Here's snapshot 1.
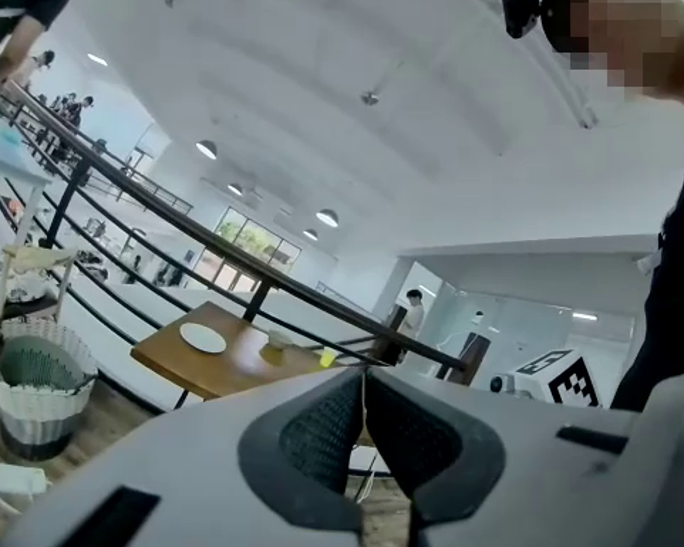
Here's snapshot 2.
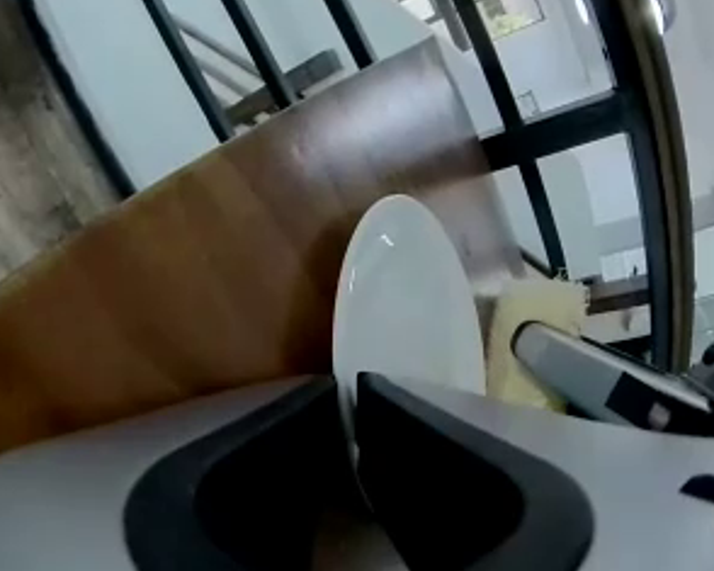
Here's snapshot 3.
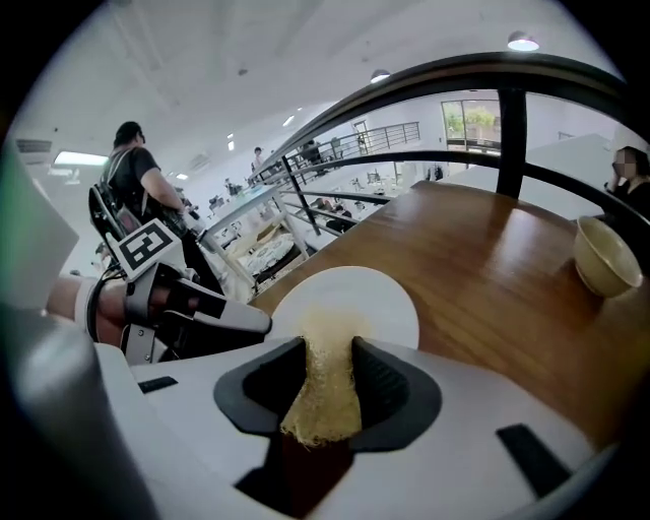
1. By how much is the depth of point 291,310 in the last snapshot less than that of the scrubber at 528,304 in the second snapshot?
2.7 centimeters
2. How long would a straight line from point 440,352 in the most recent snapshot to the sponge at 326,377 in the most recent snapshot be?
Roughly 9.3 centimeters
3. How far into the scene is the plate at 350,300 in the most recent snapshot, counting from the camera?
Roughly 16.1 centimeters
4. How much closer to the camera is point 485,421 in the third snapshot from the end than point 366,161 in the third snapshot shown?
47.5 centimeters
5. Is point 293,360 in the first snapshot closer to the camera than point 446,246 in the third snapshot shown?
Nope
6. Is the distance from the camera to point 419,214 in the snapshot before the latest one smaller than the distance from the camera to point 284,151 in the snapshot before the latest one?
Nope
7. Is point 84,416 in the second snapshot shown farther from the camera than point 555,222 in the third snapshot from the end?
Nope
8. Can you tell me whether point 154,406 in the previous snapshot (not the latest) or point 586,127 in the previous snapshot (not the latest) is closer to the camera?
Point 154,406 in the previous snapshot (not the latest)
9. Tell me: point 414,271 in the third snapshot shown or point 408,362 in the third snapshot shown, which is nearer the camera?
Point 408,362 in the third snapshot shown
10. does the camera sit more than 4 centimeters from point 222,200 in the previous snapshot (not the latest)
Yep
